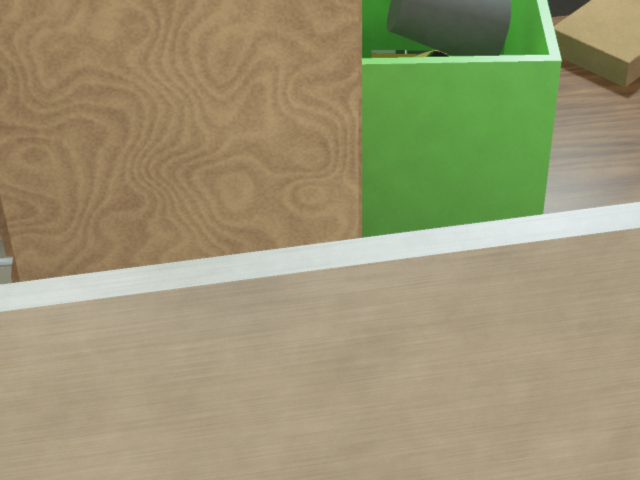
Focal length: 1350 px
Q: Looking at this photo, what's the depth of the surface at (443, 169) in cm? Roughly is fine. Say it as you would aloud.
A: one hundred thirty-four centimetres
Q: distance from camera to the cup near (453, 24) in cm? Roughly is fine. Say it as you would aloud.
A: one hundred thirty-five centimetres
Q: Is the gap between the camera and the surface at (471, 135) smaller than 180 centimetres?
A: yes
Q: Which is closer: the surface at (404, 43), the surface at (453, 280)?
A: the surface at (453, 280)
